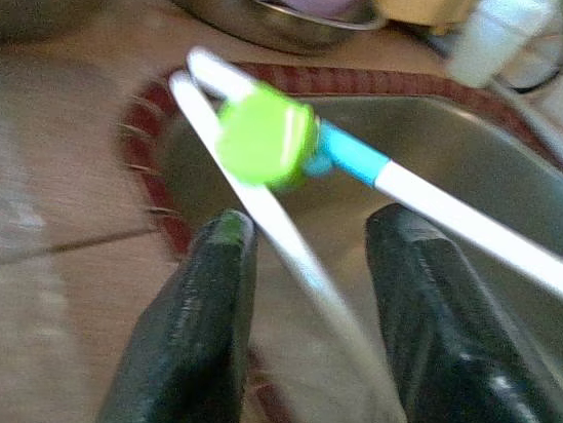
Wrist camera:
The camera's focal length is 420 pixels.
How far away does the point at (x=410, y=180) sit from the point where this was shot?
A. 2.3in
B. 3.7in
B

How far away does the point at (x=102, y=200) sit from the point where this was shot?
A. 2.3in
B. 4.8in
B

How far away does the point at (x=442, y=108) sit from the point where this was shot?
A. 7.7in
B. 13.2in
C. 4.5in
B

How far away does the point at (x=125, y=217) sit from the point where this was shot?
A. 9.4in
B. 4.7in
B

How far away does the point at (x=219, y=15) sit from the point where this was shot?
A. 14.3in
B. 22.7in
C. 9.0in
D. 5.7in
C

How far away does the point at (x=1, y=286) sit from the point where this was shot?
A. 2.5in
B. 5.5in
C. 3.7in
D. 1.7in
C

